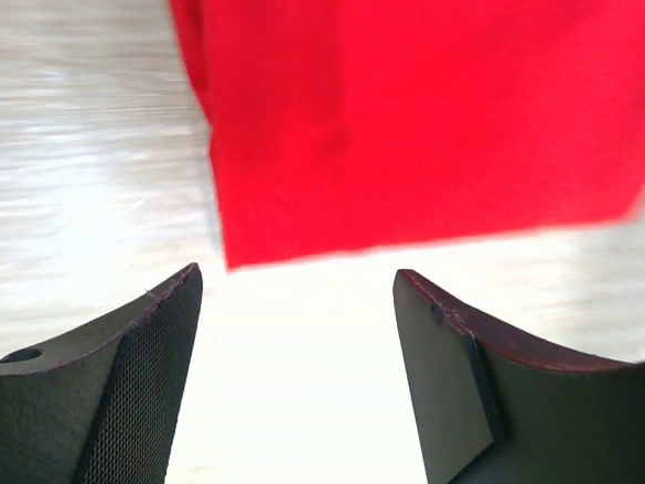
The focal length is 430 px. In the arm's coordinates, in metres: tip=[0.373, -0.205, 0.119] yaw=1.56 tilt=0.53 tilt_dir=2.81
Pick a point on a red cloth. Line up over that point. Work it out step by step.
Red cloth: pixel (406, 98)
Where the gripper would land: (269, 190)
Offset right in the picture: about 0.075 m
Offset up in the picture: about 0.048 m
Picture right, in the arm's axes = (cos(yaw), sin(yaw)) = (cos(1.56), sin(1.56)) = (0.011, 1.000)
Picture up, in the arm's axes = (-sin(yaw), cos(yaw)) = (-1.000, 0.011)
Move = offset right * picture right + offset up * picture up = 0.075 * (0.011, 1.000) + 0.048 * (-1.000, 0.011) = (-0.047, 0.076) m
New position = tip + move = (0.373, -0.205) + (-0.047, 0.076) = (0.326, -0.129) m
Distance to move = sqrt((-0.047)^2 + 0.076^2) = 0.089 m
Lined up to begin with (within 0.02 m)? 0.089 >= 0.02, so no
